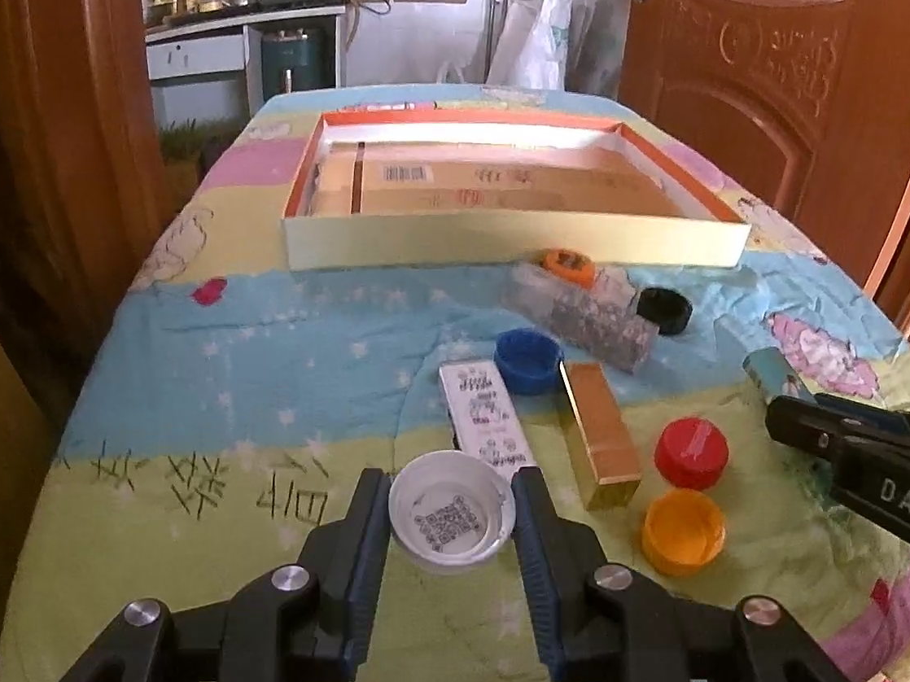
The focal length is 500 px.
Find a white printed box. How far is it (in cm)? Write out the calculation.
Pixel: (487, 412)
Edge pixels: (454, 431), (515, 407)
Span in pixels = sqrt((515 - 454)**2 + (431 - 407)**2) = 66 px
Actual span ~ 2.6 cm
Distance = focal length * actual span / span in pixels = 500 * 2.6 / 66 = 19.7 cm
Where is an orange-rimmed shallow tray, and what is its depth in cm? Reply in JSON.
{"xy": [516, 244], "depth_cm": 28.0}
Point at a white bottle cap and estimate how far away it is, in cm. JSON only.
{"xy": [451, 511], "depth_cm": 11.3}
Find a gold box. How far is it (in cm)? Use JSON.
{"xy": [601, 436], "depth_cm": 17.5}
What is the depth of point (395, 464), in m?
0.18
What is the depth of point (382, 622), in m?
0.14
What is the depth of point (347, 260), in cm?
27.3
